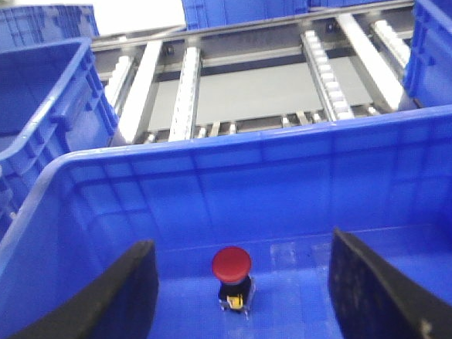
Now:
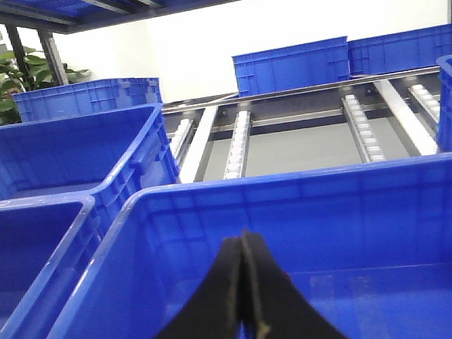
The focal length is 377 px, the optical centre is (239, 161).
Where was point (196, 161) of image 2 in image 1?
[138, 109]
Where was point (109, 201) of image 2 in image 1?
[24, 168]
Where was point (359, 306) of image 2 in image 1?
[325, 277]
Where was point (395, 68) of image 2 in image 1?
[354, 0]
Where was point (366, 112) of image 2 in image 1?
[327, 51]
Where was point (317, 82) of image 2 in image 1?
[273, 15]
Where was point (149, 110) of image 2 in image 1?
[74, 48]
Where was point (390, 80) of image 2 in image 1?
[353, 15]
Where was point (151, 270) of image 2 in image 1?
[83, 251]
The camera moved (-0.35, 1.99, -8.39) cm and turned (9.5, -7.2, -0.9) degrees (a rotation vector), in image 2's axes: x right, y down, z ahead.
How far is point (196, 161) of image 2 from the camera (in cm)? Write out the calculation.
Match in image 1: (138, 109)
Lens distortion: small
Without the rotation = (138, 109) rotated by (-9.5, 7.2, 0.9) degrees = (188, 171)
Disparity in y = 171 - 161 = 10 px
Pixels from centre = 171 - 161 = 10 px
Depth = (focal length * move down - pixels from centre * move ahead) / disparity = (377 * 1.99 - 10 * (-8.39)) / 10 = (750.23 - (-83.9)) / 10 = 834.13 / 10 = 83.4 cm
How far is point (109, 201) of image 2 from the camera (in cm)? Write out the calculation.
Match in image 1: (24, 168)
Lens distortion: small
Without the rotation = (24, 168) rotated by (-9.5, 7.2, 0.9) degrees = (80, 226)
Disparity in x = 80 - 109 = -29 px
Pixels from centre = 80 - 239 = -159 px
Depth = (focal length * move right - pixels from centre * move ahead) / disparity = (377 * (-0.35) - (-159) * (-8.39)) / (-29) = (-131.95 - 1334.01) / (-29) = -1465.96 / (-29) = 50.6 cm
